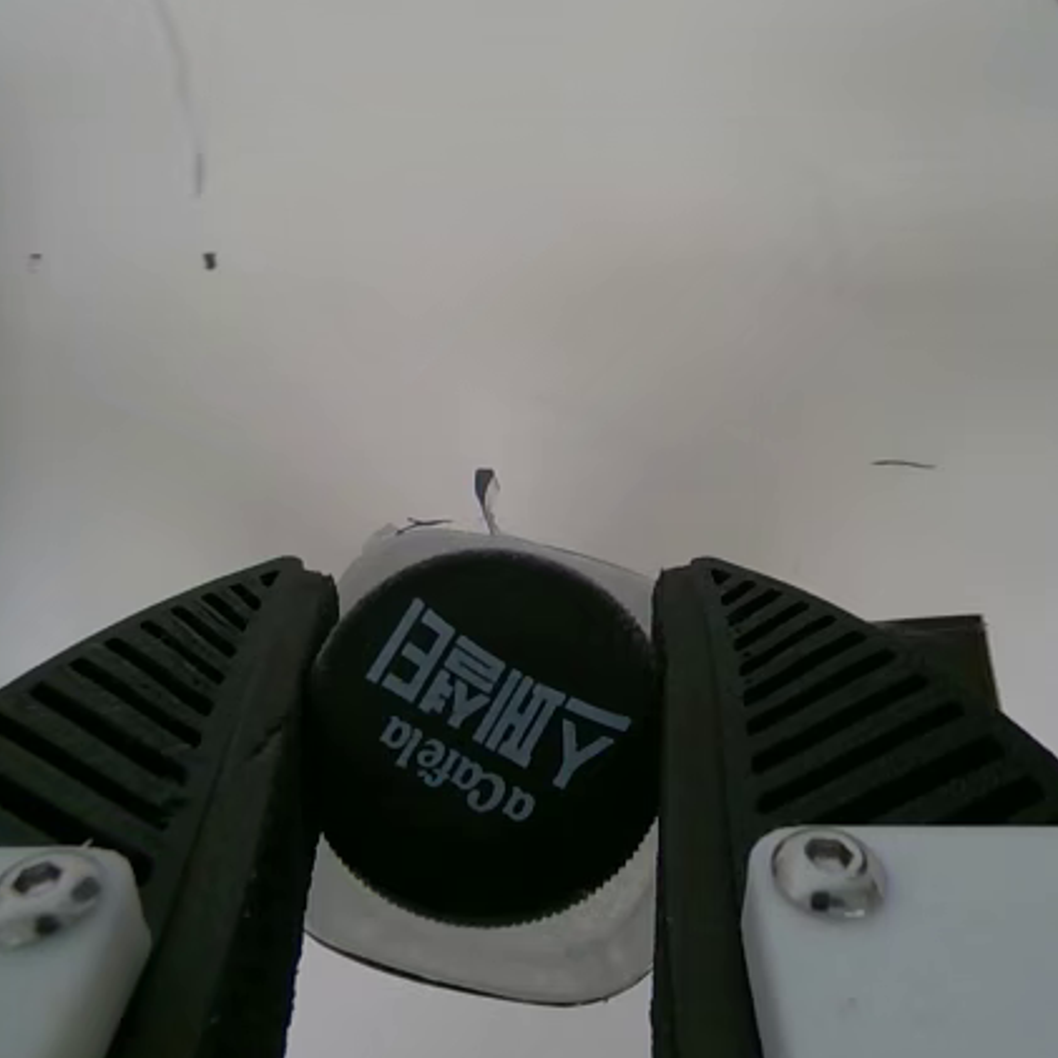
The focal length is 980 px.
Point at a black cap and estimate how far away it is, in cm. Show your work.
Pixel: (488, 684)
Edge pixels: (483, 551), (483, 923)
Apparent size = 923 - 551 = 372 px
Actual size ≈ 3.9 cm
Depth = focal length × actual size / apparent size = 980 × 3.9 / 372 = 10.3 cm
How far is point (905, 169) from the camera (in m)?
0.390
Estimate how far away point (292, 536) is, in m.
0.326
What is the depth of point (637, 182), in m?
0.374
